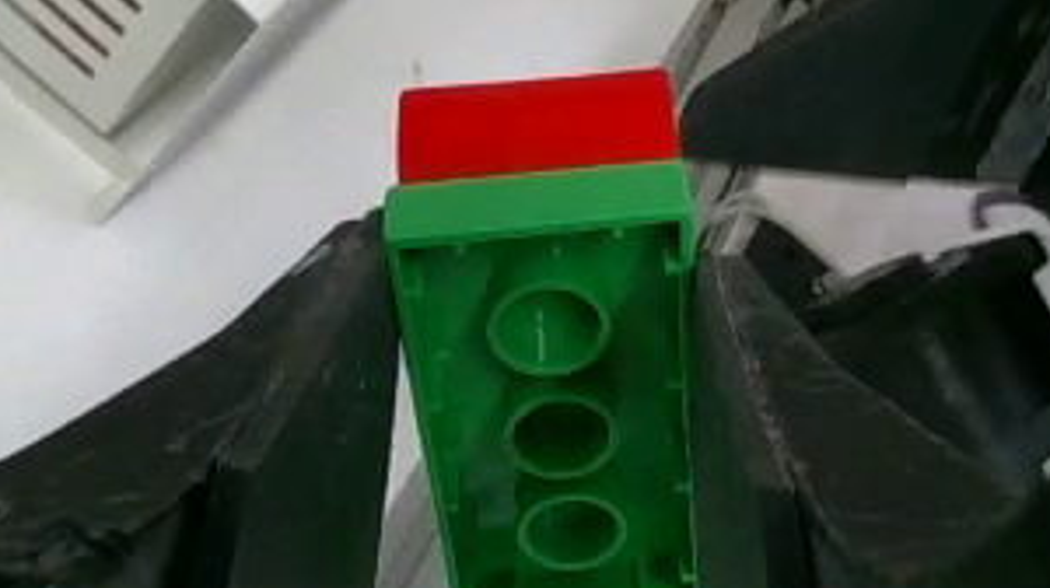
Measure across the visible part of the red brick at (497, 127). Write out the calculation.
True size ~ 3.2 cm
Opposite edges: (397, 137), (676, 112)
Apparent size = sqrt((676 - 397)**2 + (137 - 112)**2) = 280 px
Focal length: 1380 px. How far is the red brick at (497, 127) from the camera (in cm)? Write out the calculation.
Depth = focal length * true size / apparent size = 1380 * 3.2 / 280 = 15.8 cm
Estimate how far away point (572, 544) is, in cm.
16.7
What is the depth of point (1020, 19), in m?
0.232
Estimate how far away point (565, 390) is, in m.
0.154
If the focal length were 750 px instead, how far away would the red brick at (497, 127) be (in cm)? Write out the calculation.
Depth = focal length * true size / apparent size = 750 * 3.2 / 280 = 8.6 cm
